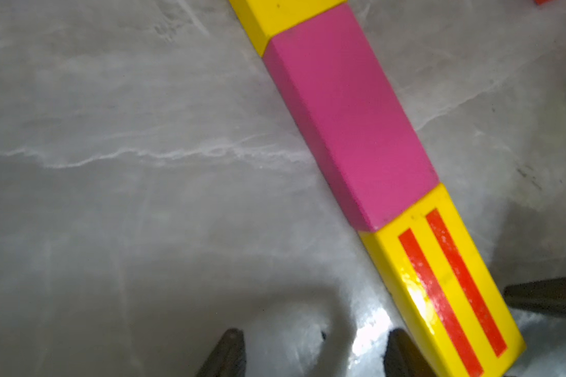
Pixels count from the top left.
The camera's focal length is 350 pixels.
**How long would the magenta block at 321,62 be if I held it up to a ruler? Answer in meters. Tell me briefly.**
Roughly 0.060 m.

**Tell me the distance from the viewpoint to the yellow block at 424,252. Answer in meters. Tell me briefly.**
Looks like 0.104 m.

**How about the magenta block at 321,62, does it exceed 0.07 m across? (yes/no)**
No.

